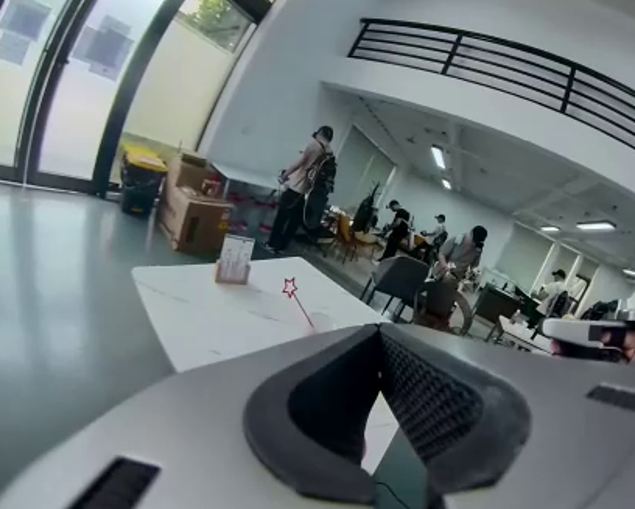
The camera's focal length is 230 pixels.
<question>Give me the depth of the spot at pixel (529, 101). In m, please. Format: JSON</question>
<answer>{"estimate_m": 1.47}</answer>
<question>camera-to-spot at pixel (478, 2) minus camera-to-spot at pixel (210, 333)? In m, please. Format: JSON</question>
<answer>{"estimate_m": 1.04}</answer>
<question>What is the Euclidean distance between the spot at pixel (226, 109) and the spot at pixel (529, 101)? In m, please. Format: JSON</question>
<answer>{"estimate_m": 3.38}</answer>
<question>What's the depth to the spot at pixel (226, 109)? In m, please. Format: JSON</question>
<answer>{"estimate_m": 2.37}</answer>
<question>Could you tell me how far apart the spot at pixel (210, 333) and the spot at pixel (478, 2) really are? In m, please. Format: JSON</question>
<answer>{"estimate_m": 4.43}</answer>
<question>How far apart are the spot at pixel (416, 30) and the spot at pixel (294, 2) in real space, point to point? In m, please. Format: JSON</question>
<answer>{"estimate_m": 1.75}</answer>
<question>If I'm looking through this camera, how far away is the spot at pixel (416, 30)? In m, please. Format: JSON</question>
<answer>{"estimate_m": 2.19}</answer>
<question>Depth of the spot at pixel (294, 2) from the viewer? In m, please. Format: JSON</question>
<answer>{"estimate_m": 1.93}</answer>
